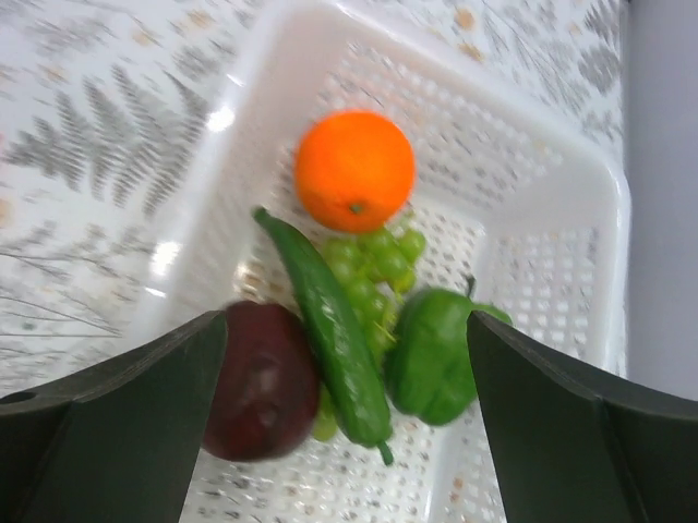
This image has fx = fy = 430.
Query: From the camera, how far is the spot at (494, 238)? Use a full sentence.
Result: From the viewpoint of this photo, the spot at (494, 238) is 0.355 metres away.
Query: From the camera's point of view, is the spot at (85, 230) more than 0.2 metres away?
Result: yes
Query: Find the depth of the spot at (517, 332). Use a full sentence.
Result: The spot at (517, 332) has a depth from the camera of 0.118 metres.
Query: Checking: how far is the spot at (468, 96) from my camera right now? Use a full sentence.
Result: The spot at (468, 96) appears at a camera distance of 0.255 metres.
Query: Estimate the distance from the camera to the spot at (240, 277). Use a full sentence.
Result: Looking through the camera, the spot at (240, 277) is about 0.284 metres away.
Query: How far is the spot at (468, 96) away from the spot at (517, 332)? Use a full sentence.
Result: Between the spot at (468, 96) and the spot at (517, 332), the distance is 0.184 metres.
